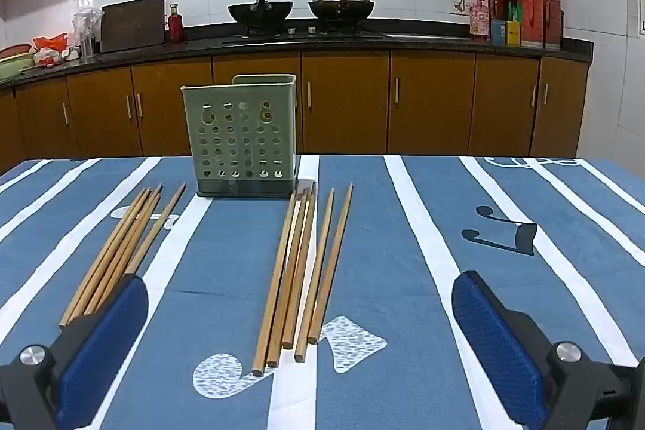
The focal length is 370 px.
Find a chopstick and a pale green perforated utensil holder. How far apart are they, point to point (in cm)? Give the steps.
Chopstick: pixel (328, 212), depth ≈ 41.6 cm
Pale green perforated utensil holder: pixel (242, 129), depth ≈ 42.9 cm
Difference in the image plane ≈ 14.0 cm
Depth difference = 42.9 - 41.6 = 1.3 cm
Distance = √(difference in the image plane² + depth difference²) = √(14.0² + 1.3²) = 14.1 cm
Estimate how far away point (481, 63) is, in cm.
150.3
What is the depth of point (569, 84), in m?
1.526
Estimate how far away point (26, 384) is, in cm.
4.7
